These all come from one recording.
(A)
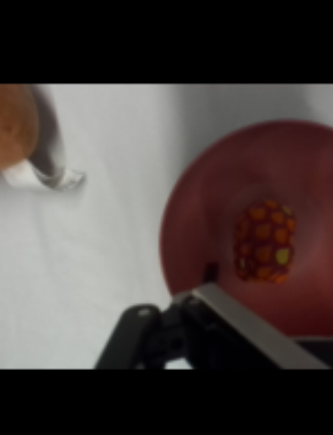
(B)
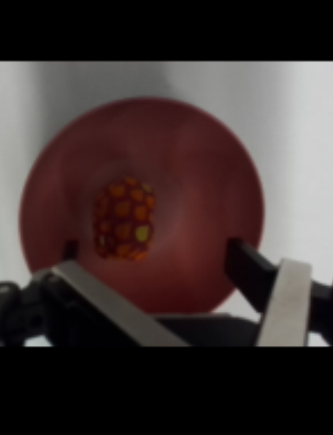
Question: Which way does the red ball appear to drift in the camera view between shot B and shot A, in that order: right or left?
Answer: Right

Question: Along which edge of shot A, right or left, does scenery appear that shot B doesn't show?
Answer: Left

